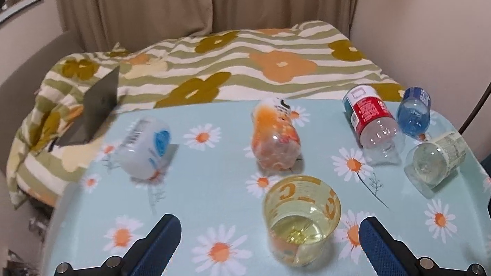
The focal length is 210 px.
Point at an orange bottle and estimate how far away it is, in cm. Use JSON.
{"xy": [276, 141], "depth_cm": 24.2}
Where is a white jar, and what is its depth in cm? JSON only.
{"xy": [144, 149], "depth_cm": 24.0}
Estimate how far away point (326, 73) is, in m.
0.81
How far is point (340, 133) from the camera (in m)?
0.33
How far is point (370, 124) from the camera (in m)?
0.27
